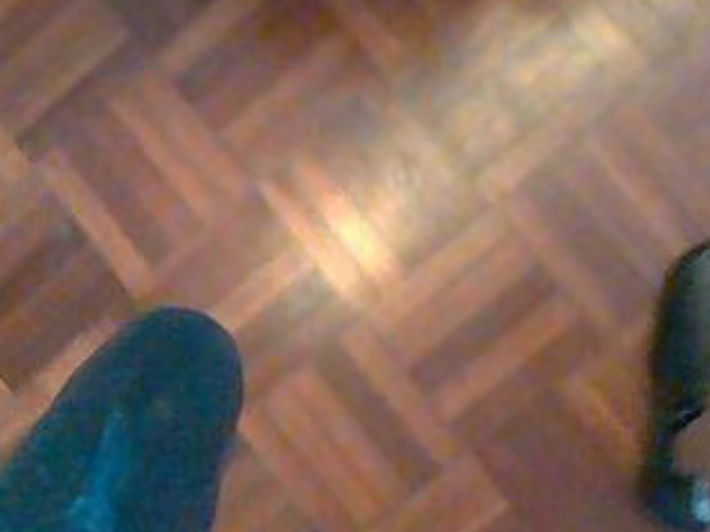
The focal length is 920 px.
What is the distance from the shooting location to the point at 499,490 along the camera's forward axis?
2.057 ft

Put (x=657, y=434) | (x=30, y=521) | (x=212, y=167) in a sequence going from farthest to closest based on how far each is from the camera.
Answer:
(x=212, y=167) → (x=657, y=434) → (x=30, y=521)

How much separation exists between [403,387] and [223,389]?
555 millimetres

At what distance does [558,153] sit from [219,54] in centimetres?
24.8

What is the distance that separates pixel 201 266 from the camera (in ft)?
2.179

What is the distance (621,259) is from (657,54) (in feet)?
0.459

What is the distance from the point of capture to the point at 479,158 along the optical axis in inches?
24.64

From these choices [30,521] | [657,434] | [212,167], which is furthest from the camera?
[212,167]

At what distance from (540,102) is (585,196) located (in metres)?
0.071

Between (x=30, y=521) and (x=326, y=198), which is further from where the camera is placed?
(x=326, y=198)

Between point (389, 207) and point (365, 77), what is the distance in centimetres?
9.2

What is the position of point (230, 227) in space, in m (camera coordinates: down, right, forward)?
(-0.026, -0.089, 0.660)

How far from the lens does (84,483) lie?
0.067 meters

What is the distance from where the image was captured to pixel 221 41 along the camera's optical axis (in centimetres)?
65.7

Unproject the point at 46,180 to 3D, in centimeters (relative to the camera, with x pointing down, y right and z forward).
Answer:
(-6.1, -22.4, 68.3)

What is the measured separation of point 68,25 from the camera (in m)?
0.676

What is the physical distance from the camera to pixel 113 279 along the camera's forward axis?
676 millimetres

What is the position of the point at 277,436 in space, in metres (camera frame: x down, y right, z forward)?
(0.124, -0.056, 0.656)

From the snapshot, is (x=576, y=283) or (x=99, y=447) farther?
(x=576, y=283)

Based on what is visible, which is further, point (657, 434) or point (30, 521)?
point (657, 434)

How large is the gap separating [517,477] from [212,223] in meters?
0.283

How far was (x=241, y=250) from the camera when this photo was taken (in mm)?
659

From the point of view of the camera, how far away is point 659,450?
1.854 feet
